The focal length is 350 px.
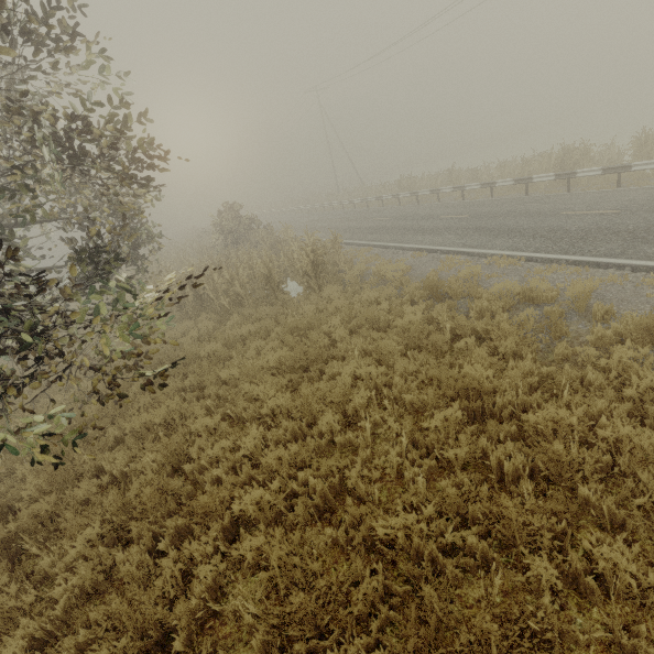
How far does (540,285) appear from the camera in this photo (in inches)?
290

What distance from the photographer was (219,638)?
3571 mm

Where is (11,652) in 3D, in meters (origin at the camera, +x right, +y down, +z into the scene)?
(-3.32, 3.42, 3.67)

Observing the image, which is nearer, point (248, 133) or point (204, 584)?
point (204, 584)

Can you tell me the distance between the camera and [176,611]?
3530mm

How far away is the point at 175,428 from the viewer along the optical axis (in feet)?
23.3

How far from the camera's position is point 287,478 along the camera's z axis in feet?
15.6

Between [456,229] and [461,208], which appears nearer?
[456,229]

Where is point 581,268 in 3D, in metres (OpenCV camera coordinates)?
(6.17, -1.42, 8.50)

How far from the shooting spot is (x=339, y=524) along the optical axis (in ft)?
14.3

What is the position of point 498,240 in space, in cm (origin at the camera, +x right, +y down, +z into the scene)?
(566, -286, 1165)

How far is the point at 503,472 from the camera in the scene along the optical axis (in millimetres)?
4272

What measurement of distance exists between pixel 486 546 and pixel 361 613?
4.49ft

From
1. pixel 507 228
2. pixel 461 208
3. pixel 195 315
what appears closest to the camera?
pixel 507 228

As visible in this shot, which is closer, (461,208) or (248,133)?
(461,208)

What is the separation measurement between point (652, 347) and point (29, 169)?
32.1 feet

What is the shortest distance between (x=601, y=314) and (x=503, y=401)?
2.96m

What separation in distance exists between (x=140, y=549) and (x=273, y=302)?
8.93m

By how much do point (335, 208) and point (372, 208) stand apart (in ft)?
30.8

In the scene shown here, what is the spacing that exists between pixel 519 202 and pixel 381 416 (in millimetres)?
14505

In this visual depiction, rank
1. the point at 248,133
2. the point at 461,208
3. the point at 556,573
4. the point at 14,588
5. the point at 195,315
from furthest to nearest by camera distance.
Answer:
1. the point at 248,133
2. the point at 461,208
3. the point at 195,315
4. the point at 14,588
5. the point at 556,573

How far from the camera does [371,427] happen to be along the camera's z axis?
5.71 metres
